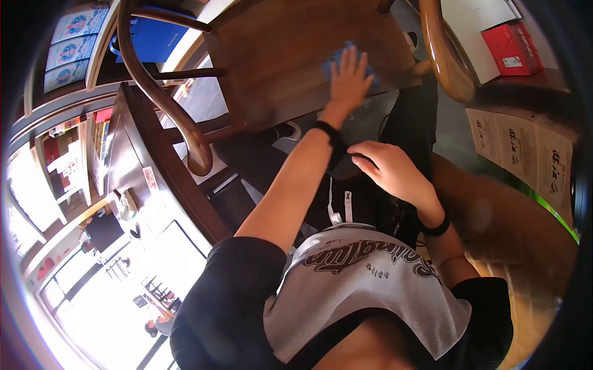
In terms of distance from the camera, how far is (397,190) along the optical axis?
252mm

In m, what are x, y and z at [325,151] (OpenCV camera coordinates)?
(0.050, -0.057, 0.319)

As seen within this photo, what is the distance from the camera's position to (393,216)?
0.337 meters

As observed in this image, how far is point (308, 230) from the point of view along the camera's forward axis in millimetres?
376

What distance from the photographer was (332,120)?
13.44 inches

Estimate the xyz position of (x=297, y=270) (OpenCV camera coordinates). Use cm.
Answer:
(0.2, 9.7, 20.1)

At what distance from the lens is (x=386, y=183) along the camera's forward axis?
0.261m

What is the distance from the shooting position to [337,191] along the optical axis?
408 millimetres

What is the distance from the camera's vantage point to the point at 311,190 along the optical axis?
29.3 cm

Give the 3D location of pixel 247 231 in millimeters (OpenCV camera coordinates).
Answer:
(-56, 55, 213)

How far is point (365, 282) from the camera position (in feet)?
0.542

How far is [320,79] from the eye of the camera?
44.3 cm
